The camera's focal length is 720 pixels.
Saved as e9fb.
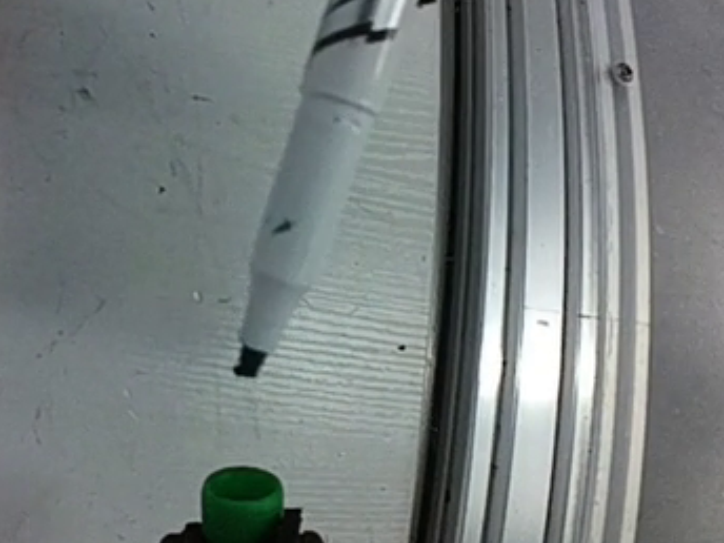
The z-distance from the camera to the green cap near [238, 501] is 3 inches.
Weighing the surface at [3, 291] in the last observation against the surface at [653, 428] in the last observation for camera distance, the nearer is the surface at [3, 291] in the last observation.
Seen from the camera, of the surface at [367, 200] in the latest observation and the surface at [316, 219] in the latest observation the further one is the surface at [367, 200] in the latest observation.
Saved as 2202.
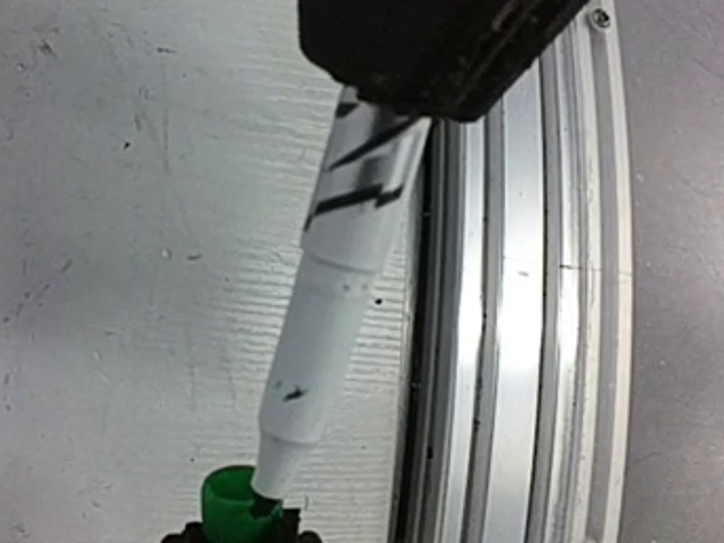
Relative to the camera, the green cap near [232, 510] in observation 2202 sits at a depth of 3 inches.
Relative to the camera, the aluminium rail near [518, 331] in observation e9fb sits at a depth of 11 inches.
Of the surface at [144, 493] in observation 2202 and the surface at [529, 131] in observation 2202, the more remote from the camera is the surface at [529, 131] in observation 2202.
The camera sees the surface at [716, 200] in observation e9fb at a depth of 14 inches.
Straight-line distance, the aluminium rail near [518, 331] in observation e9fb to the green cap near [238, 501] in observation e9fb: 9 inches.
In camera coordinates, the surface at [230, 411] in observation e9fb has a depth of 10 inches.
